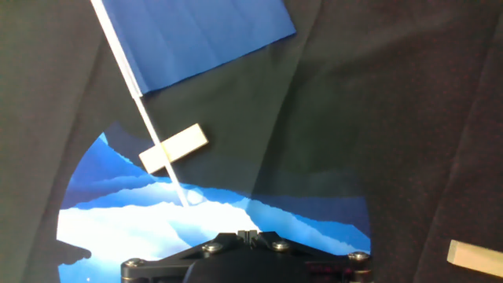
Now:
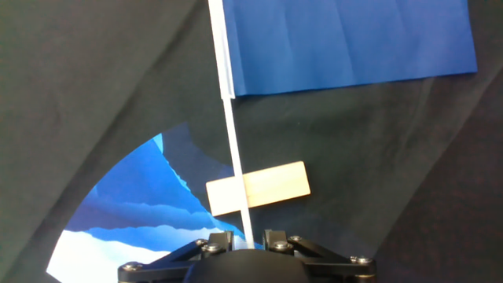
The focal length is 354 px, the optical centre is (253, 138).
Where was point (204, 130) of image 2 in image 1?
[130, 121]
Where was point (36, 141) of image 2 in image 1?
[26, 160]
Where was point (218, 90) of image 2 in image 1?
[129, 93]
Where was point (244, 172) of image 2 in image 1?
[161, 141]
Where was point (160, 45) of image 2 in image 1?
[86, 76]
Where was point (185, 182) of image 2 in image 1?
[128, 159]
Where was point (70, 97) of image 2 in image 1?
[39, 125]
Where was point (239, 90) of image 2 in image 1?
[143, 89]
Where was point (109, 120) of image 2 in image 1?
[68, 133]
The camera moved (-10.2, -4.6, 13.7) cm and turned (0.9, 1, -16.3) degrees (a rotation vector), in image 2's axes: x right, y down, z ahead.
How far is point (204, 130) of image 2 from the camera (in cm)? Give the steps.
Same point in image 1: (130, 121)
Lens distortion: small
With the camera's turn undone = (130, 121) rotated by (-0.9, -1, 16.3) degrees = (132, 92)
Disparity in x = 132 - 204 = -72 px
Pixels from centre = 132 - 253 = -121 px
Depth = (focal length * move right - pixels from centre * move ahead) / disparity = (354 * (-10.2) - (-121) * 13.7) / (-72) = (-3610.8 - (-1657.7)) / (-72) = -1953.1 / (-72) = 27.1 cm
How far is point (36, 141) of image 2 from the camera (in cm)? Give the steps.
Same point in image 1: (26, 160)
Lens distortion: small
With the camera's turn undone = (26, 160) rotated by (-0.9, -1, 16.3) degrees = (20, 100)
Disparity in y = 100 - 141 = -41 px
Pixels from centre = 100 - 138 = -38 px
Depth = (focal length * move down - pixels from centre * move ahead) / disparity = (354 * (-4.6) - (-38) * 13.7) / (-41) = (-1628.4 - (-520.6)) / (-41) = -1107.8 / (-41) = 27.0 cm
